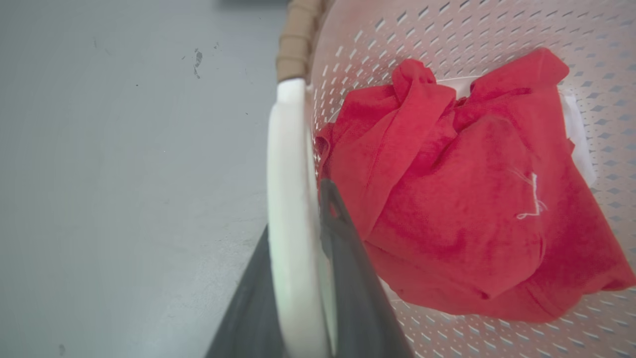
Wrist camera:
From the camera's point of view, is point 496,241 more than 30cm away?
Nope.
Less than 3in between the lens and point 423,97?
Nope.
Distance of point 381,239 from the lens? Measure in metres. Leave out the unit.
0.182
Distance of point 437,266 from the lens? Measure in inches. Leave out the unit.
6.7
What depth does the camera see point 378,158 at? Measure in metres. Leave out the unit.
0.173
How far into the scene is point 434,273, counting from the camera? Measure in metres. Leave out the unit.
0.172
